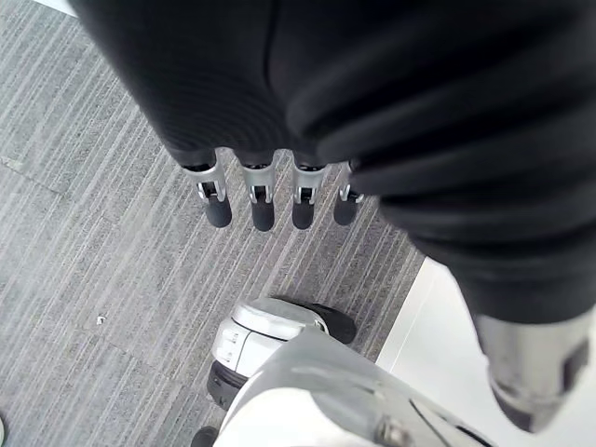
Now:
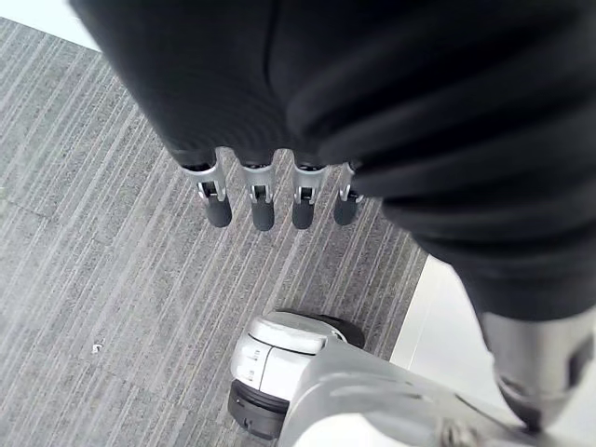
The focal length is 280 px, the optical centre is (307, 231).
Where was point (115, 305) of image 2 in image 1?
[119, 281]
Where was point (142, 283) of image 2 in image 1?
[145, 261]
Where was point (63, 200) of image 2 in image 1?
[76, 178]
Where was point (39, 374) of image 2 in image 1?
[47, 340]
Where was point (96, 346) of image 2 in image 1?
[100, 318]
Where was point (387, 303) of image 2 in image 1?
[383, 296]
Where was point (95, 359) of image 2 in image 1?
[99, 330]
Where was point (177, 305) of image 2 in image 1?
[176, 285]
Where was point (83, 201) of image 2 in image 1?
[94, 180]
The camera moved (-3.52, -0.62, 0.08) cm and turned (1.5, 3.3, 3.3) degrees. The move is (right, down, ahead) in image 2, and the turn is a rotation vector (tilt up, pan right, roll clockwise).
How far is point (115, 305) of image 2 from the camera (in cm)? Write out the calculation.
Same point in image 1: (119, 281)
Lens distortion: small
Corrected for the turn = (119, 281) rotated by (-1.5, -3.3, -3.3) degrees = (97, 303)
Disparity in x = 97 - 115 = -18 px
Pixels from centre = 97 - 307 = -210 px
Depth = (focal length × move right - pixels from centre × move ahead) / disparity = (280 × (-3.52) - (-210) × 0.08) / (-18) = (-985.6 - (-16.8)) / (-18) = -968.8 / (-18) = 53.8 cm
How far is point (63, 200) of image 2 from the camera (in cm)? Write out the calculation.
Same point in image 1: (76, 178)
Lens distortion: small
Corrected for the turn = (76, 178) rotated by (-1.5, -3.3, -3.3) degrees = (46, 197)
Disparity in x = 46 - 63 = -17 px
Pixels from centre = 46 - 307 = -261 px
Depth = (focal length × move right - pixels from centre × move ahead) / disparity = (280 × (-3.52) - (-261) × 0.08) / (-17) = (-985.6 - (-20.88)) / (-17) = -964.72 / (-17) = 56.7 cm
